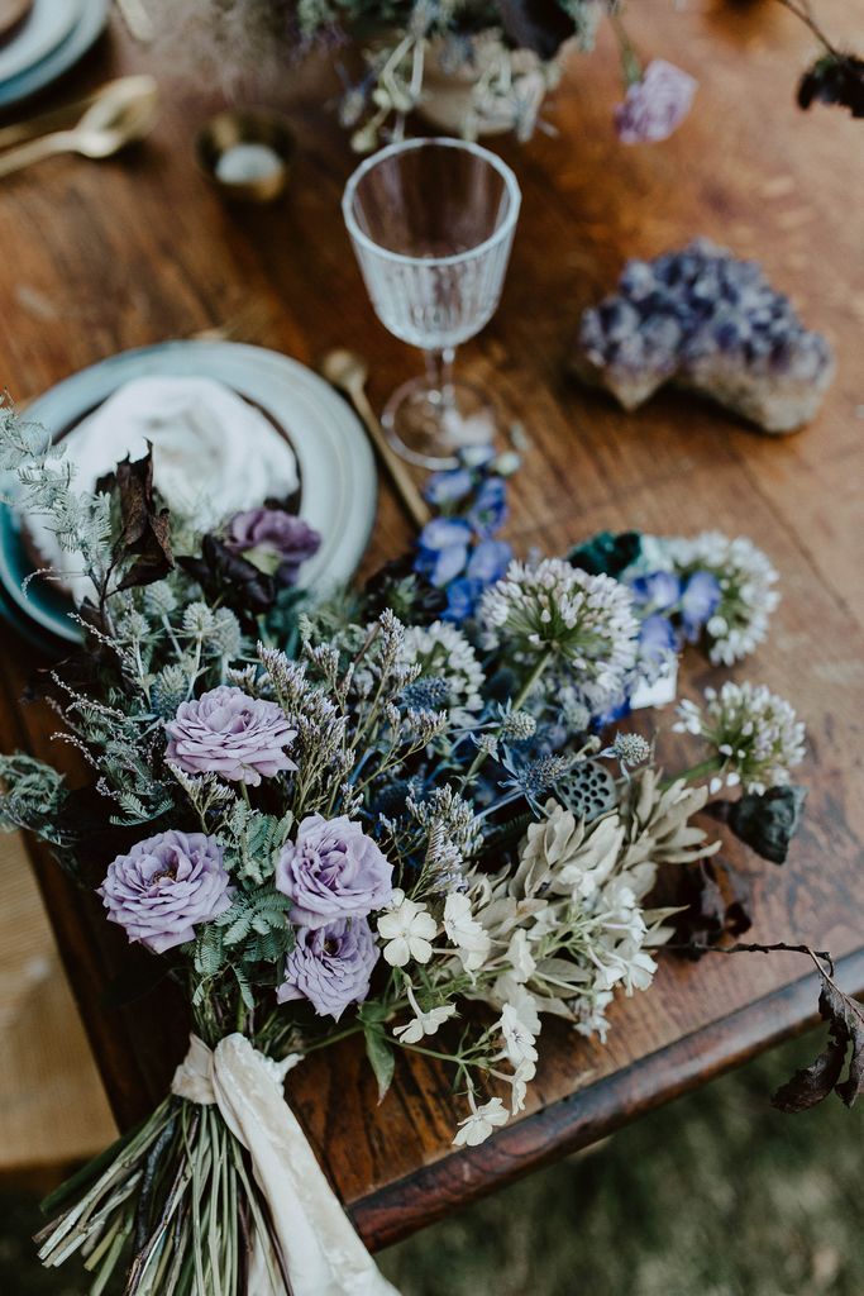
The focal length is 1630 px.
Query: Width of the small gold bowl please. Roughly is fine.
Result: 0.05 metres
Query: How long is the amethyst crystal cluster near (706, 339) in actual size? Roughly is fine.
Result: 0.12 metres
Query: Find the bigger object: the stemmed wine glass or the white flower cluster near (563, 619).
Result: the stemmed wine glass
